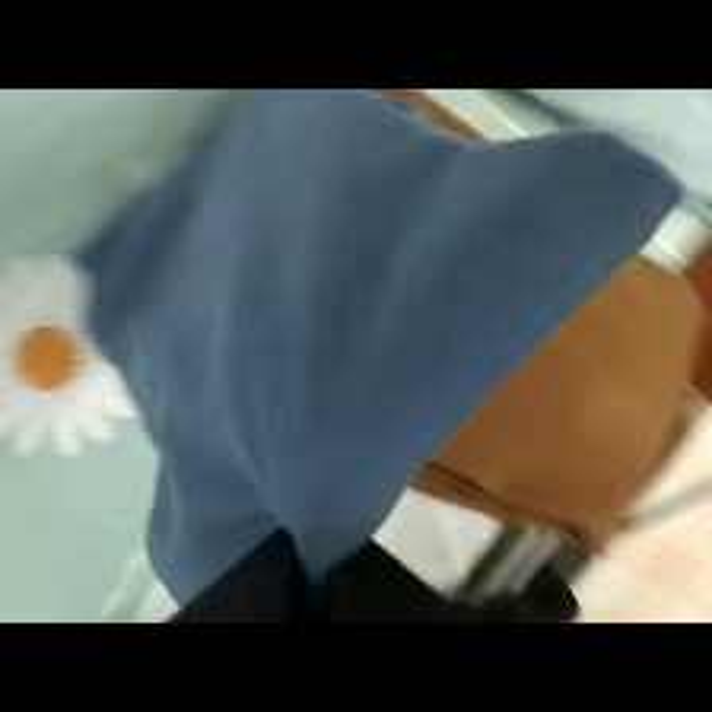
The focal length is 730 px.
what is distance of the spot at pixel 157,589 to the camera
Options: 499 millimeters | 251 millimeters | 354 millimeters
499 millimeters
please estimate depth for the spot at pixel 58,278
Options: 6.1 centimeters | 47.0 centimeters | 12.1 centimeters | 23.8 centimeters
47.0 centimeters
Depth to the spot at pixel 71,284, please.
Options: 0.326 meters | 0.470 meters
0.470 meters
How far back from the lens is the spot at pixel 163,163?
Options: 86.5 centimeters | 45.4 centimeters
45.4 centimeters
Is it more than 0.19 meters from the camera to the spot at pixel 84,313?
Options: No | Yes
Yes
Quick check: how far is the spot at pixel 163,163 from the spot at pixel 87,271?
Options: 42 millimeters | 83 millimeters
83 millimeters
